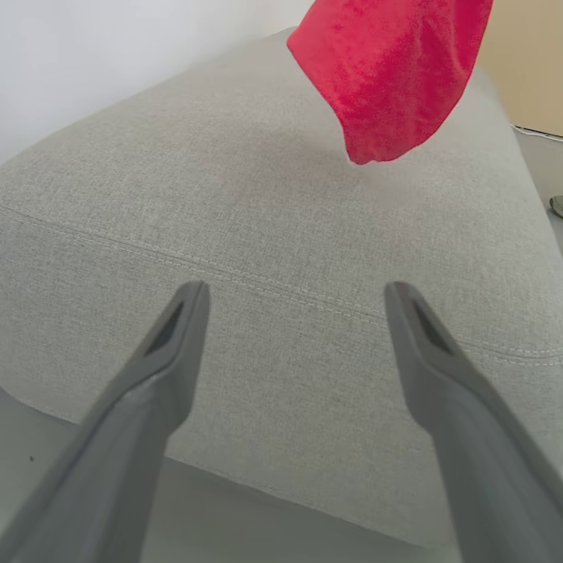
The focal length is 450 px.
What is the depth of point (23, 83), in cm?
48.6
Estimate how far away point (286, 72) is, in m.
0.623
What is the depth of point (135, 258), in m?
0.325
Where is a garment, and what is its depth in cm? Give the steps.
Location: (401, 35)
Edges: (314, 1), (477, 54)
Size in pixels = sqrt((477 - 314)^2 + (54 - 1)^2) = 171 px
Physical size ≈ 10.4 cm
Depth = focal length * physical size / size in pixels = 450 * 10.4 / 171 = 27.4 cm
